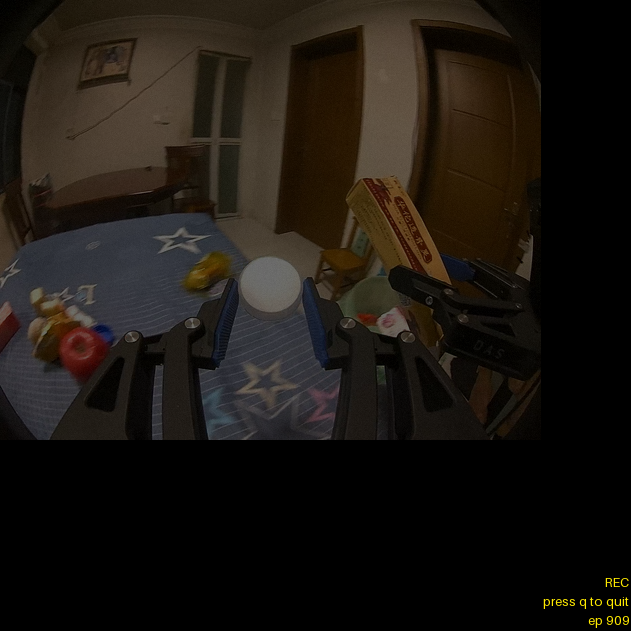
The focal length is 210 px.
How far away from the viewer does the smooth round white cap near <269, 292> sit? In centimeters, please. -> 10 cm.
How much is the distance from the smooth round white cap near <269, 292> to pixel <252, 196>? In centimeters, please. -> 259 cm.
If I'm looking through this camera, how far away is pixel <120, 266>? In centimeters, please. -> 36 cm.
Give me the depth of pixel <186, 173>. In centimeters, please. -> 196 cm.
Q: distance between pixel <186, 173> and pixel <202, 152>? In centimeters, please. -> 27 cm.
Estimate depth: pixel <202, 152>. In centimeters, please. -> 193 cm.
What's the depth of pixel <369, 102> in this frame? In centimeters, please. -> 114 cm.
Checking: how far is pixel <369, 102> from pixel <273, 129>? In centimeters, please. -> 116 cm.
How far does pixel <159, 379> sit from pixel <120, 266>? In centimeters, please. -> 29 cm.
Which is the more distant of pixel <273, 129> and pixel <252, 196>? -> Pixel <252, 196>.
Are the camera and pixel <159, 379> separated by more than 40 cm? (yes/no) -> No.
